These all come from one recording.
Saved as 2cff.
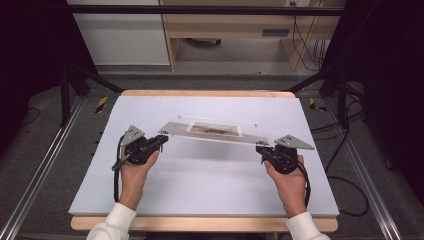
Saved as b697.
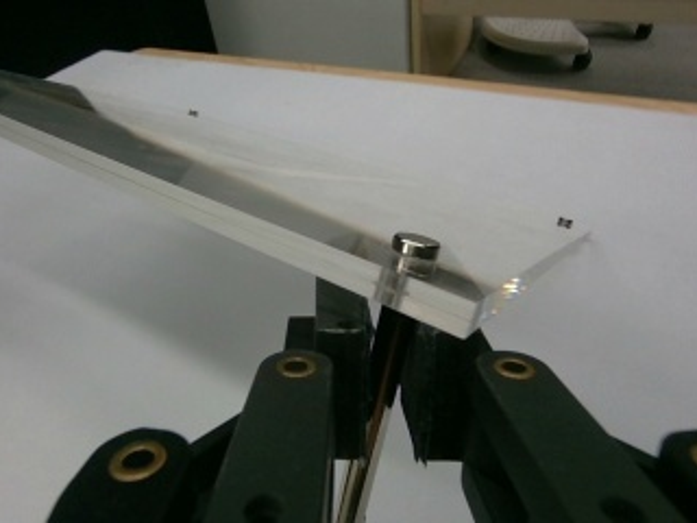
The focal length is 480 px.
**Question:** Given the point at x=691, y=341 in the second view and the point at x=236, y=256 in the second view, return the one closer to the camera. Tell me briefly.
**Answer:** The point at x=691, y=341 in the second view.

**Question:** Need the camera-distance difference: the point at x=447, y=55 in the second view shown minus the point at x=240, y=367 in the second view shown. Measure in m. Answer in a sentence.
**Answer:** The point at x=447, y=55 in the second view shown sits 1.434 m further back.

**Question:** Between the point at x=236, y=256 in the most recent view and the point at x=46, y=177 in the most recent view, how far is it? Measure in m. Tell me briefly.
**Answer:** Straight line: 0.218 m.

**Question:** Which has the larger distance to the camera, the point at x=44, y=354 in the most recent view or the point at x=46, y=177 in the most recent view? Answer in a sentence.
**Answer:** The point at x=46, y=177 in the most recent view is deeper.

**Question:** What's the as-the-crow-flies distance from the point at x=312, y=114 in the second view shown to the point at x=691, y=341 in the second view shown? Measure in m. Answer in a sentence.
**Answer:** It's about 0.315 m.

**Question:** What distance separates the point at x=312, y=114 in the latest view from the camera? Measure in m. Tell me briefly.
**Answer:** Depth: 0.411 m.

